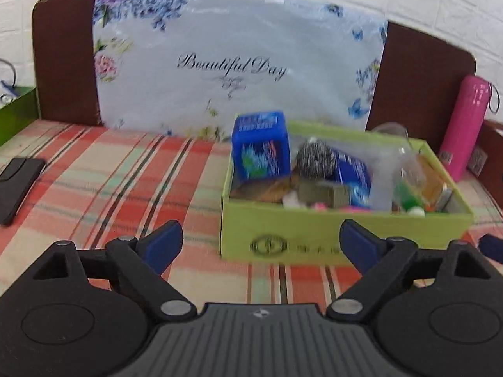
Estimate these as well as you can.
<question>Looking at this image, is the blue cube-shaped container at pixel (261, 153) narrow enough for a gripper whose fingers open to 3 inches?
A. Yes B. No</question>
<answer>A.</answer>
<question>Depth check: is the pink bottle closer to or farther from the camera than the lime-green cardboard box at pixel (256, 230) is? Choose closer or farther.
A. closer B. farther</question>
<answer>B.</answer>
<question>Horizontally in the photo, is the path from the pink bottle to the blue cube-shaped container at pixel (261, 153) to the right or to the left?
A. right B. left</question>
<answer>B.</answer>
<question>Which way, left or right, should the lime-green cardboard box at pixel (256, 230) be dragged across the image to reach the pink bottle?
A. left B. right</question>
<answer>B.</answer>
<question>Taking the pink bottle as the starting point, is the blue cube-shaped container at pixel (261, 153) up or down in the frame?
A. up B. down</question>
<answer>B.</answer>
